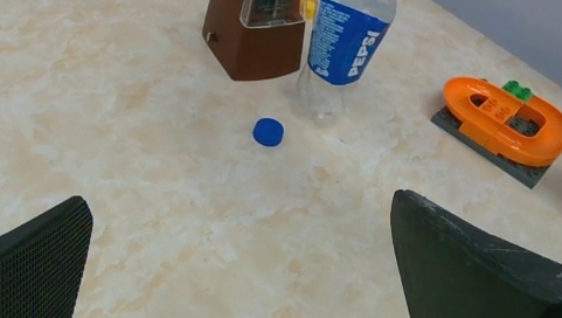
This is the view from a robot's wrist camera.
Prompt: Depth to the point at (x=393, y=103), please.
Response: 60.6 cm

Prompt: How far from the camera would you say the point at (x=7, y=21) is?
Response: 54.8 cm

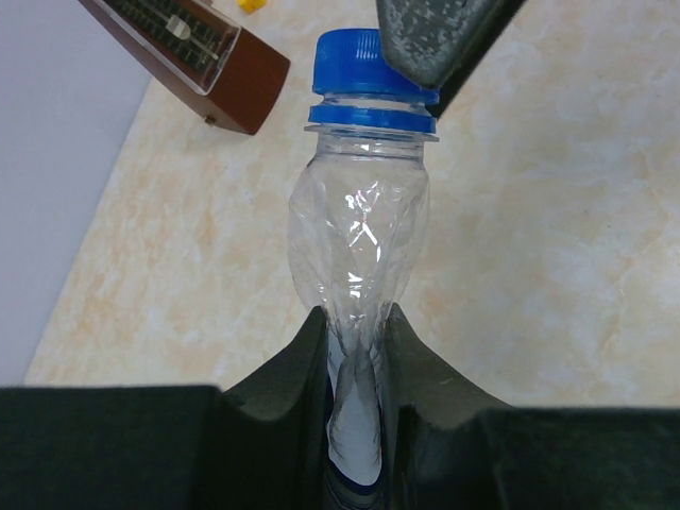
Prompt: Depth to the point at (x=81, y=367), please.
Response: 54.8 cm

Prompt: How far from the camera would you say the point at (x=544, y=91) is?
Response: 32.3 cm

